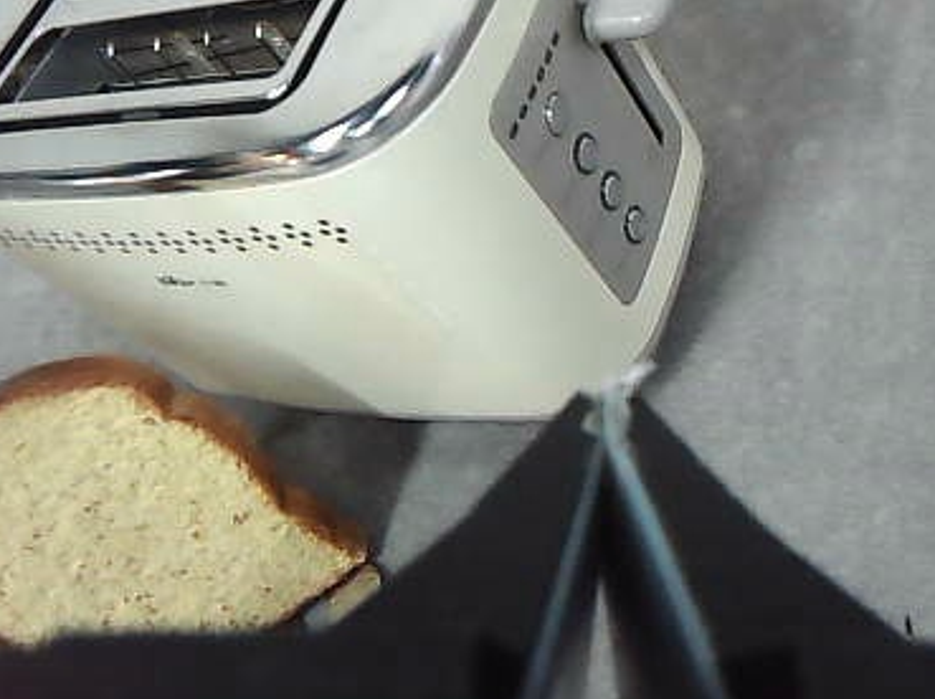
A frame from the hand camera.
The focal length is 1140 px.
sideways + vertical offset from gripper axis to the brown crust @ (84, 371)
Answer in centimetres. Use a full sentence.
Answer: The gripper should go 18.0 centimetres to the left and 12.2 centimetres down.
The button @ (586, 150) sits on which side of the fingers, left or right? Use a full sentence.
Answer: Aligning the TCP with the button @ (586, 150) requires a shift to the left.
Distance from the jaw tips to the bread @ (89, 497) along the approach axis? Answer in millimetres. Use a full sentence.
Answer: Along the gripper's pointing direction, the bread @ (89, 497) lies ahead of the fingertips by 215 millimetres.
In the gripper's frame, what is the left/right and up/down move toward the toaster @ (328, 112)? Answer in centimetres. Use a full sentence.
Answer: It's 8.2 centimetres to the left and 2.1 centimetres down in the gripper's frame.
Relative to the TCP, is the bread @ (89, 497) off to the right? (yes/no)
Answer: No.
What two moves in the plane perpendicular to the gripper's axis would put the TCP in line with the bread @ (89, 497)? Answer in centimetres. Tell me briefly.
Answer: Move 17.7 centimetres to the left and 15.9 centimetres down.
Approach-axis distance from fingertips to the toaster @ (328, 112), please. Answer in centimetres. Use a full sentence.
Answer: The approach depth from the fingertips to the toaster @ (328, 112) is about 20.0 centimetres.
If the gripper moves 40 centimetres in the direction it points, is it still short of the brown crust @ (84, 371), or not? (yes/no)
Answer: No.
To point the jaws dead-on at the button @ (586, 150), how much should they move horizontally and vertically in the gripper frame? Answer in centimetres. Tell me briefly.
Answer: Shift 1.2 centimetres to the left and 5.1 centimetres down.
